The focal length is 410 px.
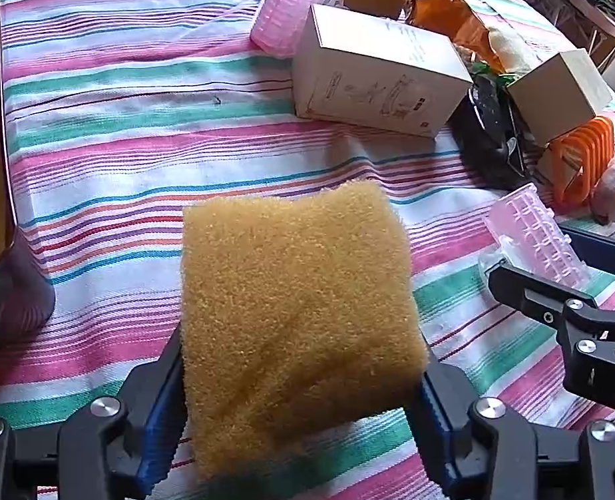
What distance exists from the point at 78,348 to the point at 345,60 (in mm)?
180

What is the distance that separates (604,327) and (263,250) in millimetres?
129

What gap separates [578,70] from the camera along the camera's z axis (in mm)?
215

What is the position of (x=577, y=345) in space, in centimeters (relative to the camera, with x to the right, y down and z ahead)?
(9.3, 3.5, 11.7)

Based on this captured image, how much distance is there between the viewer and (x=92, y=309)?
0.138m

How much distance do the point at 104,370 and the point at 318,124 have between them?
0.553 ft

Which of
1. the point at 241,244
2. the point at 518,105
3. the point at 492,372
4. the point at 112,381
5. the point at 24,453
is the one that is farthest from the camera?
the point at 518,105

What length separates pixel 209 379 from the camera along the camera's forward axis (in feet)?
0.291

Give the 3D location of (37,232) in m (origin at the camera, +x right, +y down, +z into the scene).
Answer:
(-0.114, -0.005, 0.146)

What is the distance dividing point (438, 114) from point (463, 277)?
0.103 metres

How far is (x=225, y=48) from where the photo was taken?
0.240 meters

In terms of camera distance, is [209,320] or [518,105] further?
[518,105]

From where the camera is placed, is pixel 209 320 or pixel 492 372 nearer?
pixel 209 320

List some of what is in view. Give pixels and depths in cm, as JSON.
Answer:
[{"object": "yellow sponge", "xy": [297, 319], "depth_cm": 9.2}]

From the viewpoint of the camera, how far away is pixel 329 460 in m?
0.137

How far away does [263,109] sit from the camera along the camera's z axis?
8.62 inches

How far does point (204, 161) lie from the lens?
7.42 inches

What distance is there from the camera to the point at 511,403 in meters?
0.166
